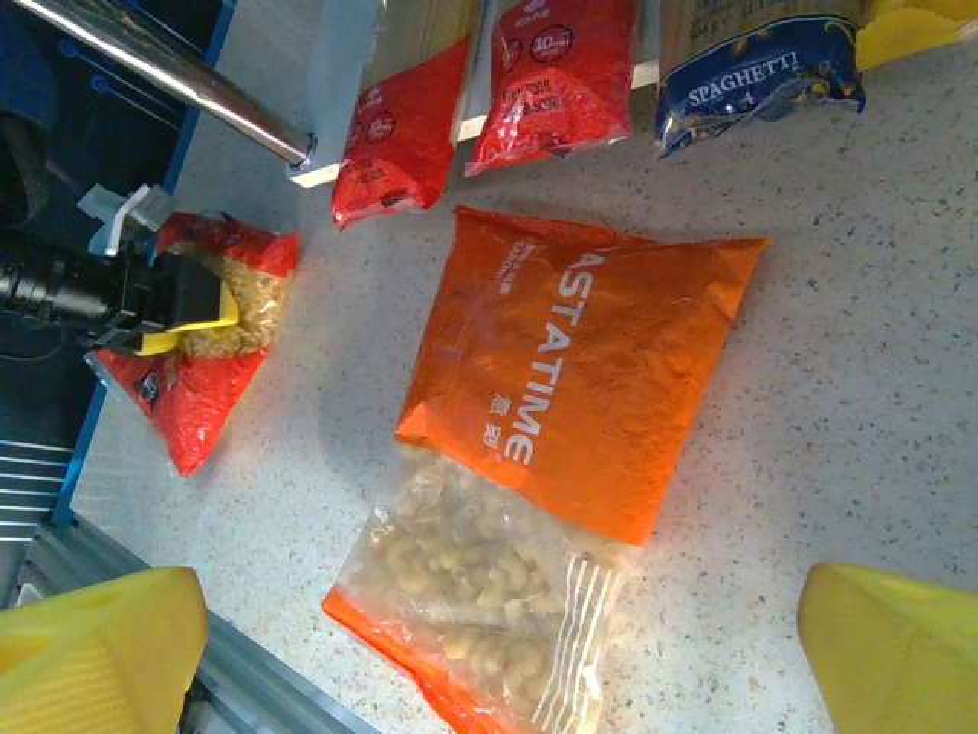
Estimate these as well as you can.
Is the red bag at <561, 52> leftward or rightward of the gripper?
right
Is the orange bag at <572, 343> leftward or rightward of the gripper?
right
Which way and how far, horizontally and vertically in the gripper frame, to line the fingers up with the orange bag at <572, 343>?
right 4 centimeters; down 4 centimeters
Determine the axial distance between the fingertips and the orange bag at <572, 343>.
around 19 centimeters
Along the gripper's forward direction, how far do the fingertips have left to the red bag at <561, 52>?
around 24 centimeters
